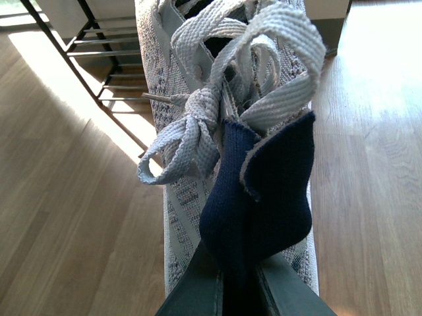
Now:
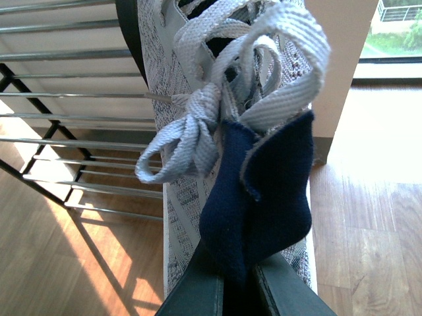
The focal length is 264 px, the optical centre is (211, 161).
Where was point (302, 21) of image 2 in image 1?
moved
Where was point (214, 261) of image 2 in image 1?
on the gripper
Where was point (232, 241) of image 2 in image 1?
on the gripper
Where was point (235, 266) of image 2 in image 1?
on the gripper
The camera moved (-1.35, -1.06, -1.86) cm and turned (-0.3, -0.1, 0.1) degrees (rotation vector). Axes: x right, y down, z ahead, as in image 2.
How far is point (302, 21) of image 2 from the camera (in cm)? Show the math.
In image 1: it moved, so can't triangulate
Depth by eye ≈ 7.2 cm
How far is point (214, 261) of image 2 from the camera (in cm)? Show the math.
In image 1: it moves with the camera, so can't triangulate
Depth by eye ≈ 6.7 cm
